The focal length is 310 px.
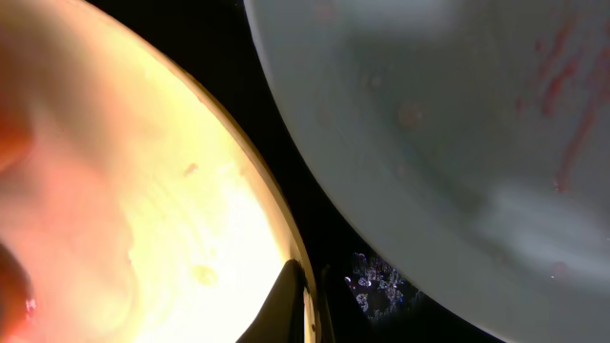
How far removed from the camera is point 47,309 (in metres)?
0.12

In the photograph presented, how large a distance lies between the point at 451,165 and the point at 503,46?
3.0 cm

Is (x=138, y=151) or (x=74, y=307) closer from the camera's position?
(x=138, y=151)

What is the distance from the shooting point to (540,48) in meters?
0.07

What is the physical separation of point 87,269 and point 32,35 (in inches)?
3.17

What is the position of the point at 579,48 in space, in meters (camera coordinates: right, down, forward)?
(0.061, -0.027, 0.067)

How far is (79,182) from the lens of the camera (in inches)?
4.04

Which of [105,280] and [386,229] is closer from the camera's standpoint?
[386,229]

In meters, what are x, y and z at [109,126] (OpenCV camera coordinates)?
(-0.059, -0.013, 0.094)

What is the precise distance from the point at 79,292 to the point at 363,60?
0.437ft

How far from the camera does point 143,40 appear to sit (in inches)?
3.28

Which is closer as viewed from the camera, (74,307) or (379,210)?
(379,210)

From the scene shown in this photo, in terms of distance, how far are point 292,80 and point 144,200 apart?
2.54 inches

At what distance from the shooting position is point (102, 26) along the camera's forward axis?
0.272 feet

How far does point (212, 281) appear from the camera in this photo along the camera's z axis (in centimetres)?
10.5

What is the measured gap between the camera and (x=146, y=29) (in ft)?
0.27

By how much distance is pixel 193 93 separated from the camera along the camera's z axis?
85 millimetres

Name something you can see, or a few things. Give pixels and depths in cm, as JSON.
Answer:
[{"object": "blue plate", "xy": [429, 143], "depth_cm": 7.9}]
